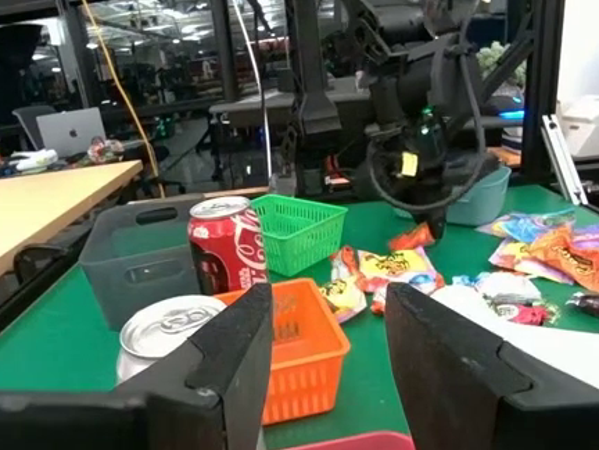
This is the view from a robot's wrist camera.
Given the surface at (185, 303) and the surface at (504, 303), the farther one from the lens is the surface at (504, 303).
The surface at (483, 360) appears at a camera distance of 6.8cm.
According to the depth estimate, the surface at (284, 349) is 38.7cm from the camera.
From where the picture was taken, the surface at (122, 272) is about 42.1cm away.
